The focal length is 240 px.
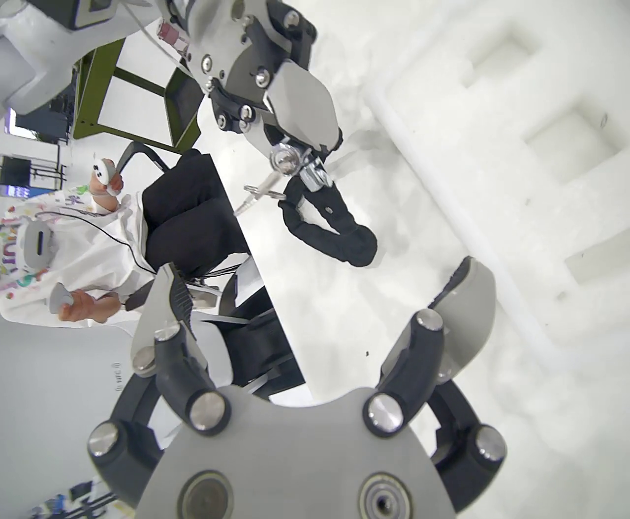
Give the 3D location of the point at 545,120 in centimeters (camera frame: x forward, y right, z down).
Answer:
(15.7, 18.1, -10.0)

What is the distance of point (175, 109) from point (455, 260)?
1.23 metres

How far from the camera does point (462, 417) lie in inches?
2.74

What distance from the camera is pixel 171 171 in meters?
0.75

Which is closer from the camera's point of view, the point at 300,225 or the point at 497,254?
the point at 497,254

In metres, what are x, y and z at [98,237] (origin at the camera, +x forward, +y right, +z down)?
(0.741, -0.679, -0.050)

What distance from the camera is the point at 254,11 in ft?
0.41

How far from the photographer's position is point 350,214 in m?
0.17

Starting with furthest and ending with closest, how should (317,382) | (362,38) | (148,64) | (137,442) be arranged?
(148,64)
(317,382)
(362,38)
(137,442)

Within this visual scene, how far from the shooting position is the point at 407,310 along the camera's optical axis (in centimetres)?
26.2

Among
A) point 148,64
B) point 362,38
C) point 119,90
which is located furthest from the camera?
point 119,90

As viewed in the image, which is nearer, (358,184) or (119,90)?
(358,184)

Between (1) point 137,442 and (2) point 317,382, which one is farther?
(2) point 317,382

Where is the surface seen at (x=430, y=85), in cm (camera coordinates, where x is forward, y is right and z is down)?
(20.5, 11.6, -15.5)

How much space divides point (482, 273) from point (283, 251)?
31.9 cm

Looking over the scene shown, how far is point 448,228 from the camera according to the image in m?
0.23

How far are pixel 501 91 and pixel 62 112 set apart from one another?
628.8cm

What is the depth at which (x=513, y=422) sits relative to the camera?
196 mm

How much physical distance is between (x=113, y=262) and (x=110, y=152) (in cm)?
330.6

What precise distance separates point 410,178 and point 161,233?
0.76 meters

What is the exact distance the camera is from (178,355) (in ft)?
0.25

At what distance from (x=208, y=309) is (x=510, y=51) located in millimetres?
1124

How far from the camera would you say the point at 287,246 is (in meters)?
0.38
